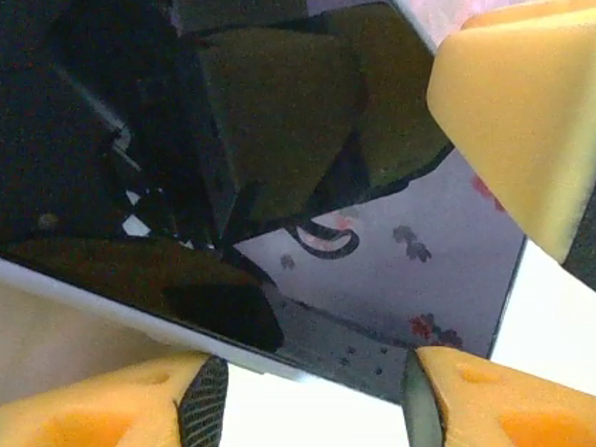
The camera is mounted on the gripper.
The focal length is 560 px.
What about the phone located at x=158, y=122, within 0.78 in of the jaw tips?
No.

